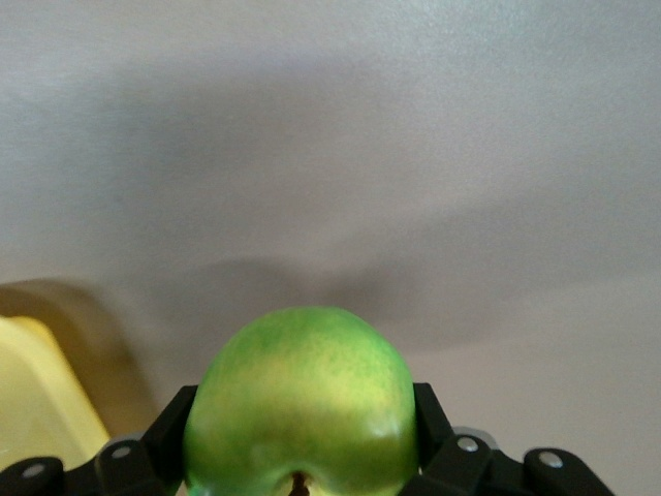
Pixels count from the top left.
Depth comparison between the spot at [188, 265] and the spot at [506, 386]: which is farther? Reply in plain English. The spot at [506, 386], by depth.
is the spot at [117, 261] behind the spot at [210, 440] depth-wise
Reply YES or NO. YES.
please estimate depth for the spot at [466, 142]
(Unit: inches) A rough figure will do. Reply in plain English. Roughly 7 inches.
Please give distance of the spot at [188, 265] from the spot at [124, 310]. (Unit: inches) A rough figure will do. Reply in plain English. approx 2 inches
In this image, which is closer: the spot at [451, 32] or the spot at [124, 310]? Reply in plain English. I'd say the spot at [451, 32].
